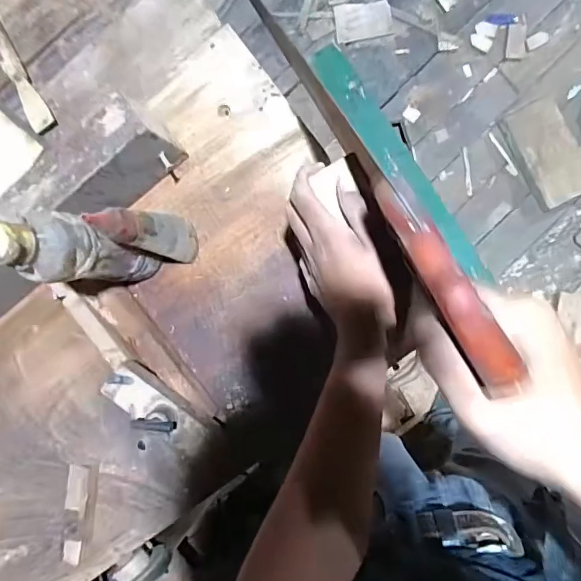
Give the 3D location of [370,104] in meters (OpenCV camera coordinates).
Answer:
(0.233, -0.534, 1.364)

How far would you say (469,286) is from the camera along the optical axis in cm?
23.6

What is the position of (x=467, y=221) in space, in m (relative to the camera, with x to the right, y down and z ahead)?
(0.541, -0.208, 1.404)

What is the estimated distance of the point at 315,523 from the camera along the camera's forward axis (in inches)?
10.63

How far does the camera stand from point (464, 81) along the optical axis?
4.572ft

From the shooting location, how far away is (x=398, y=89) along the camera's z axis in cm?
139.4

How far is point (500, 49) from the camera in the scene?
139.1 centimetres

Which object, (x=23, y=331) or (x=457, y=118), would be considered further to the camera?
(x=457, y=118)

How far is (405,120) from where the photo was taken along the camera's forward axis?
1.40 meters

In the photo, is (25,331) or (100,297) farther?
(25,331)

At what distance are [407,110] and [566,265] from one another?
26.37 inches

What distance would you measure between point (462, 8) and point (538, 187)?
577mm

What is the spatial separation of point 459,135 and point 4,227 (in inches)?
52.68

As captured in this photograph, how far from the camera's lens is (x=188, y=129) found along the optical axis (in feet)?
1.75

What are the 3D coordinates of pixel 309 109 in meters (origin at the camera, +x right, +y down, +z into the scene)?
(0.059, -0.519, 1.367)

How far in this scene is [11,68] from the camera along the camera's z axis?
0.54m

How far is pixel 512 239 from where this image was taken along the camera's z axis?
1384 mm

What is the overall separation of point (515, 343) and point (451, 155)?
1.31m

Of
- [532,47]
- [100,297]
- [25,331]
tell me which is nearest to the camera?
[100,297]

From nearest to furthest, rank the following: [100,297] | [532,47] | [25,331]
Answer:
[100,297] → [25,331] → [532,47]

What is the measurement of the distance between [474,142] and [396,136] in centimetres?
24.1

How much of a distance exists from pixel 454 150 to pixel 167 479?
123.5 centimetres
